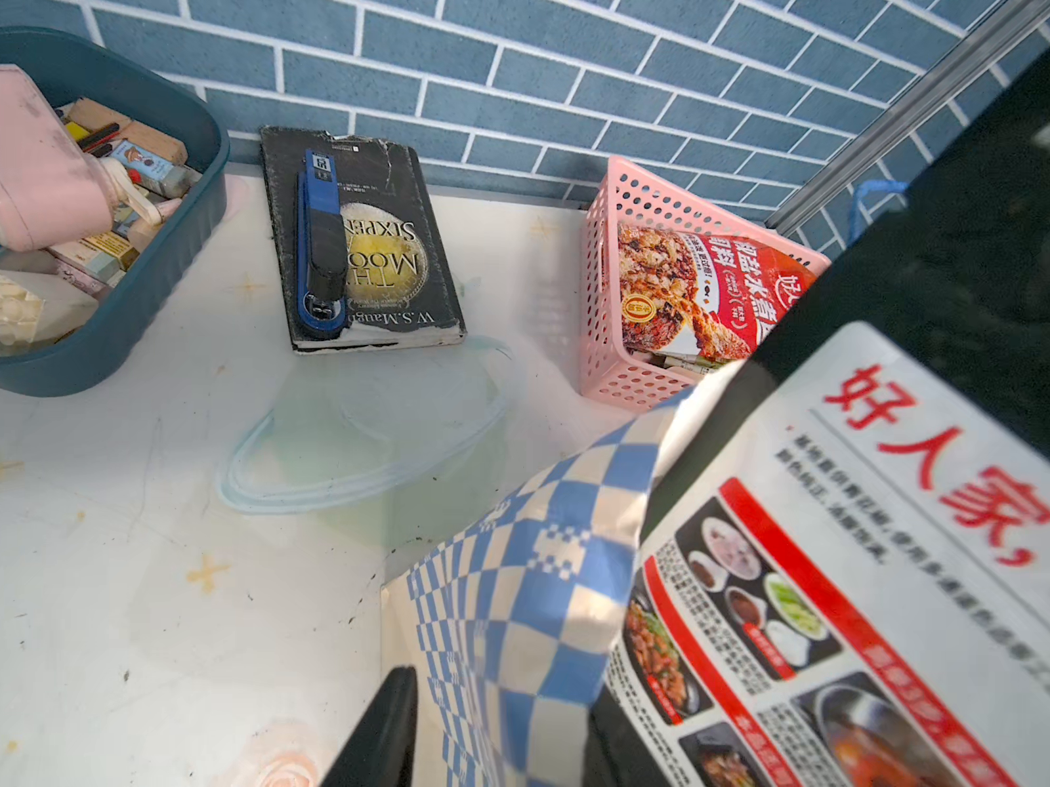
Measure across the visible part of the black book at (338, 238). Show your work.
True span: about 14.5 cm
Edge pixels: (276, 248), (435, 223)
Span in pixels = sqrt((435 - 276)^2 + (248 - 223)^2) = 161 px
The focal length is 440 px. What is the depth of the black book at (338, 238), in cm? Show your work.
Distance = focal length * true span / span in pixels = 440 * 14.5 / 161 = 39.6 cm
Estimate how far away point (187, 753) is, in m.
0.252
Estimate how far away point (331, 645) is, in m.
0.295
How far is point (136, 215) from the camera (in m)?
0.306
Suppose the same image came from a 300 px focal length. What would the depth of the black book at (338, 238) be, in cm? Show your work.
Distance = focal length * true span / span in pixels = 300 * 14.5 / 161 = 27.0 cm
